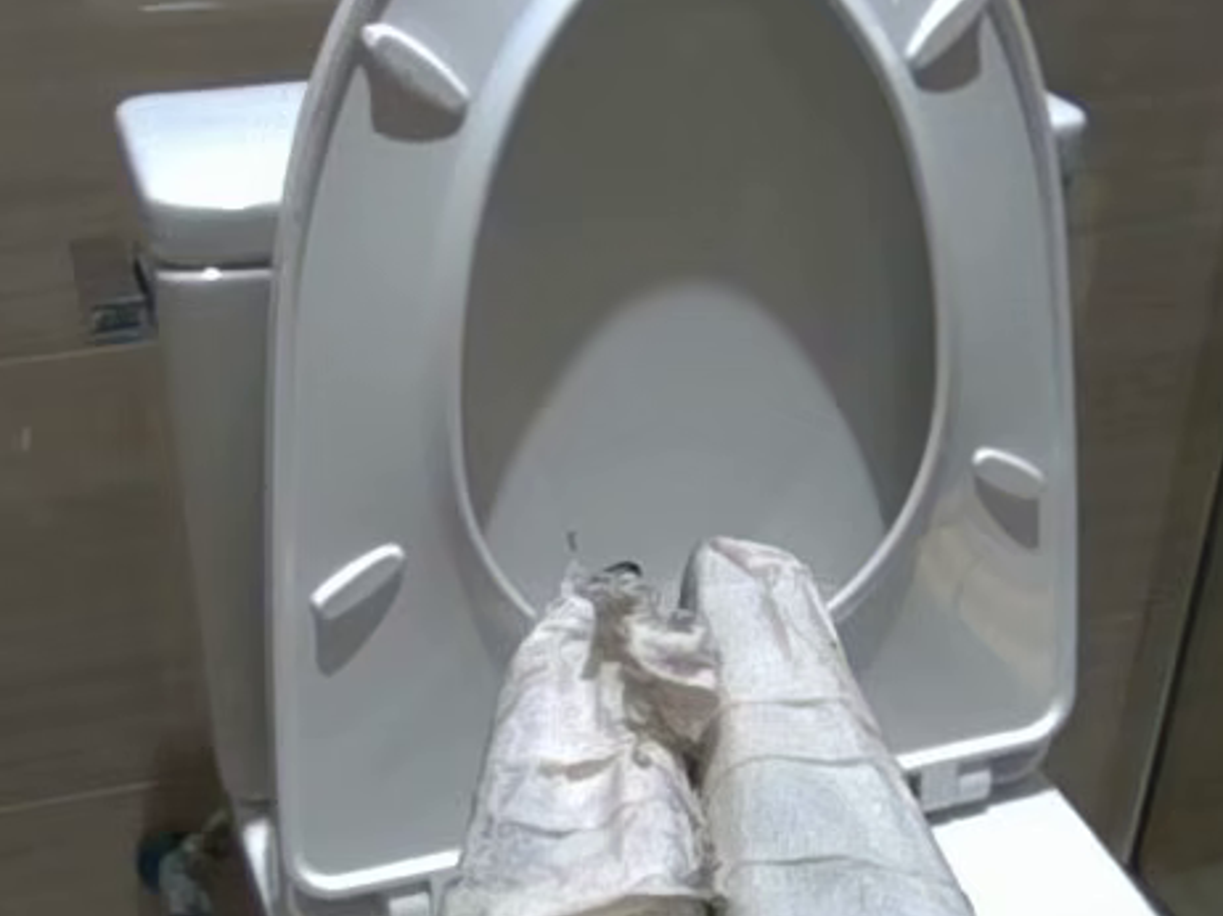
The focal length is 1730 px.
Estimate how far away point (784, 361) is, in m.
0.78
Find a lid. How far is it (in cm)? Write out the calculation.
Location: (668, 236)
Endpoints: (276, 328), (1065, 328)
Apparent span = 1065 - 276 = 789 px
Physical span ~ 34.4 cm
Distance from the camera = focal length * physical span / apparent span = 1730 * 34.4 / 789 = 75.4 cm
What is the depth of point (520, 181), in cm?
68.1
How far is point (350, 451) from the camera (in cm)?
70.7
